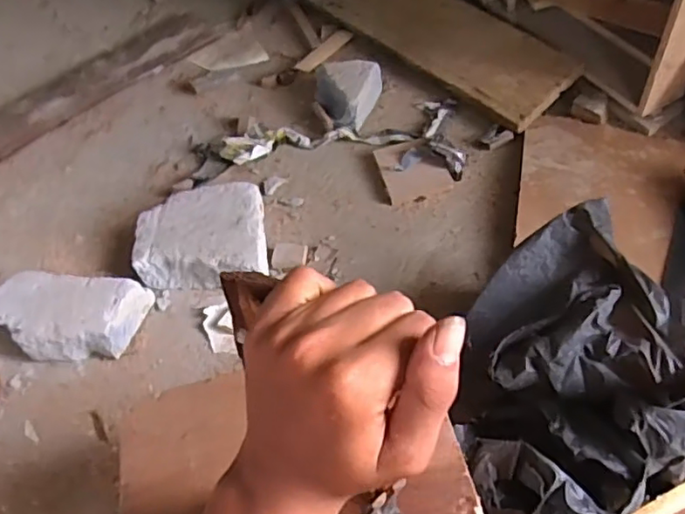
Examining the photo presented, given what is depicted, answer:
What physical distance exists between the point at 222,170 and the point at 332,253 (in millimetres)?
283

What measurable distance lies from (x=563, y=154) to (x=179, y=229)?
2.148ft

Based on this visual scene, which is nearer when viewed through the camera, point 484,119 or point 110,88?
point 484,119

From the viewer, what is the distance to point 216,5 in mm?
1472

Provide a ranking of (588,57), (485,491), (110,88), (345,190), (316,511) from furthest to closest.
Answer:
1. (110,88)
2. (588,57)
3. (345,190)
4. (485,491)
5. (316,511)

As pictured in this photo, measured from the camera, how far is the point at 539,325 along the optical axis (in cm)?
69.3

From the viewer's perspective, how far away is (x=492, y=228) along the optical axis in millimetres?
985

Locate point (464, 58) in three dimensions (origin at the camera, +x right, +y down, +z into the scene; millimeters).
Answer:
(241, -388, 1180)

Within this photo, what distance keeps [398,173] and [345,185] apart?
103 mm

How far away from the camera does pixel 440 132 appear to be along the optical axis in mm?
1121

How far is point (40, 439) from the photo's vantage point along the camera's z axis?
2.816ft

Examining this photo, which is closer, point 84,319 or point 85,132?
point 84,319

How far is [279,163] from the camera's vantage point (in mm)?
1134

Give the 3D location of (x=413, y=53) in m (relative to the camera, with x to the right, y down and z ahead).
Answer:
(0.147, -0.411, 1.236)

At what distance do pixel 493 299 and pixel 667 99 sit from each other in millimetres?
570

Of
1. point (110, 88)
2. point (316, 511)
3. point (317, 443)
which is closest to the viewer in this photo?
point (317, 443)

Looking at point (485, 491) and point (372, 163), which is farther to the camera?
point (372, 163)

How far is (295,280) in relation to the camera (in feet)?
0.903

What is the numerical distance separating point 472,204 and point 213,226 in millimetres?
431

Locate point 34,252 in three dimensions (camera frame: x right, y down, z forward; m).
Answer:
(-0.524, -0.005, 1.080)

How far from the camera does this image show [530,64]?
1.116m

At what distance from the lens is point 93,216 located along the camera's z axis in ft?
3.661

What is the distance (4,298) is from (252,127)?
501mm
